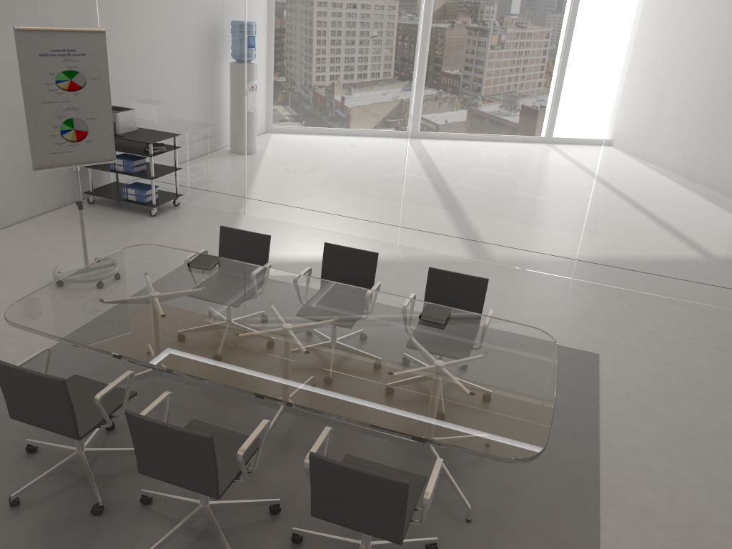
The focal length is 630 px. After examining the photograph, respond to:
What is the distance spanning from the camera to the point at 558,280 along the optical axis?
6.44 metres

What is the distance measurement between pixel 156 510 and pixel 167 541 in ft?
0.98

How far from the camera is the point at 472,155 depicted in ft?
20.9

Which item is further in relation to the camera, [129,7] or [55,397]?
[129,7]

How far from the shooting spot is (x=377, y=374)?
3.27 meters

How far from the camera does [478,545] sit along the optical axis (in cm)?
322

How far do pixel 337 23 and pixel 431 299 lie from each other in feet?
11.0

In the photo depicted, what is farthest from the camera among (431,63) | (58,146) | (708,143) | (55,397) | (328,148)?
(328,148)

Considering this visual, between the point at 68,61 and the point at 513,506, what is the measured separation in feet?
14.6

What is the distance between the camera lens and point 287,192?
23.6ft

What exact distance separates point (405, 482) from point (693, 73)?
4.80 meters

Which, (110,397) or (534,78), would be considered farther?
(534,78)

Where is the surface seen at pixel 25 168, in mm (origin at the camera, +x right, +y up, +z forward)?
(-3572, 1113, 6648)

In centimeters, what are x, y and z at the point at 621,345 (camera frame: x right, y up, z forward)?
(213, -59, 529)

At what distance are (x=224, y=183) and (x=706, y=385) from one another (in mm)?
5339

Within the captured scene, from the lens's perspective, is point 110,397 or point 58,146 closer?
point 110,397

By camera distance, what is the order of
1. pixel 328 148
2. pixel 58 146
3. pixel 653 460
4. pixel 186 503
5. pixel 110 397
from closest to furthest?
pixel 186 503, pixel 110 397, pixel 653 460, pixel 58 146, pixel 328 148

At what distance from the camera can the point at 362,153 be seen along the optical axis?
6.75 m

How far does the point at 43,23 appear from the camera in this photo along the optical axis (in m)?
6.49

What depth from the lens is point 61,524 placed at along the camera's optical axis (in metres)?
3.13

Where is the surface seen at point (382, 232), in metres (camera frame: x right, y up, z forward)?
(0.18, 0.46, 7.01)

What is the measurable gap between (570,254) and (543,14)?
7.57 feet

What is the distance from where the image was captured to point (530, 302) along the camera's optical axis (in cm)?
591
